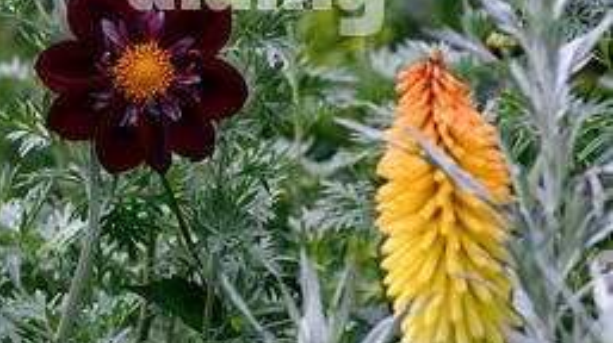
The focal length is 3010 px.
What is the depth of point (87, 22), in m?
1.184
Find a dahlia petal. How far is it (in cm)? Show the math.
Location: (118, 139)
Endpoints: (115, 96), (120, 172)
Span in the image = sqrt((120 - 115)^2 + (172 - 96)^2) = 76 px
Physical span ≈ 3.0 cm
Depth = focal length * physical span / span in the image = 3010 * 3.0 / 76 = 118.8 cm
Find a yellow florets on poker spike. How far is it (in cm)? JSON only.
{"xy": [444, 227], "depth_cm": 107.1}
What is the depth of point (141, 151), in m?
1.166
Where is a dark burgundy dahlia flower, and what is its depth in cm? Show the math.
Location: (141, 72)
Endpoints: (36, 60), (246, 86)
Span in the image = sqrt((246 - 36)^2 + (86 - 60)^2) = 212 px
Physical span ≈ 8.3 cm
Depth = focal length * physical span / span in the image = 3010 * 8.3 / 212 = 117.8 cm
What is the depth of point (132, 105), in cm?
117.3
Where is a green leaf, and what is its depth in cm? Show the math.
Location: (182, 301)
Endpoints: (139, 284), (223, 320)
Span in the image = sqrt((223 - 139)^2 + (320 - 284)^2) = 91 px
Physical span ≈ 3.6 cm
Depth = focal length * physical span / span in the image = 3010 * 3.6 / 91 = 119.1 cm
